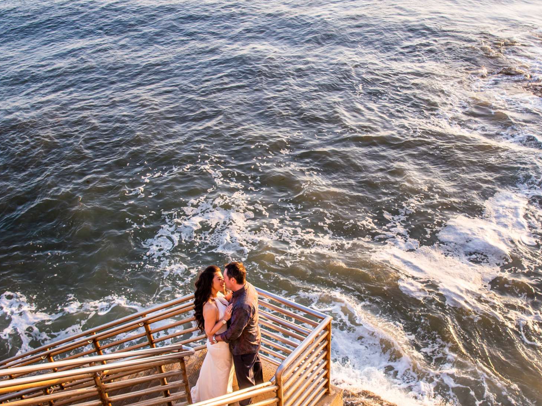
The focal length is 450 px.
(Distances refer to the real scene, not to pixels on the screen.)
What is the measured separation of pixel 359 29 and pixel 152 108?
1421 cm

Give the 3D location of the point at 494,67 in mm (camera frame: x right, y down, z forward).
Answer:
(11177, -6787, 21803)

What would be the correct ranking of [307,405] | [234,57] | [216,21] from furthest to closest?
[216,21] → [234,57] → [307,405]

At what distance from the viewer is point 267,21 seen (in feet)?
95.1

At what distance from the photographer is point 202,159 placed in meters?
16.4

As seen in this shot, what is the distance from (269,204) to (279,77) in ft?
33.3

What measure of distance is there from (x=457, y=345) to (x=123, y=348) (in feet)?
23.2

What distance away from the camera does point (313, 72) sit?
2247 centimetres

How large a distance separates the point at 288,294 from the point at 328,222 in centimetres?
305

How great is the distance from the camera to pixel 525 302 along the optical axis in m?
9.71

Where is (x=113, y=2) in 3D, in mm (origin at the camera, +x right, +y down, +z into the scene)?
(-10442, -13495, 32972)

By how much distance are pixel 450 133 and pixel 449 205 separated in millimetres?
4767

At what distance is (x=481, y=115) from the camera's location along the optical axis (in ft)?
58.2

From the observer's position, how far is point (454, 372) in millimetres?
8412

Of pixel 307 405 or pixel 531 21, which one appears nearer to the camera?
pixel 307 405

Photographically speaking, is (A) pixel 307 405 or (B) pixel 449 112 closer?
(A) pixel 307 405

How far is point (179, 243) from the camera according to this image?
12865mm

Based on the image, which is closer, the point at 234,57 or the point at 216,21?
the point at 234,57

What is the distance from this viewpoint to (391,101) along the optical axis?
1938 cm

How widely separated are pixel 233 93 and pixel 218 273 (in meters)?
16.4

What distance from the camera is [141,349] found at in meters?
5.65

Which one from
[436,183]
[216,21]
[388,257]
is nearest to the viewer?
[388,257]

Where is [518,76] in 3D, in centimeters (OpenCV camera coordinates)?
(1183, -605, 2066)
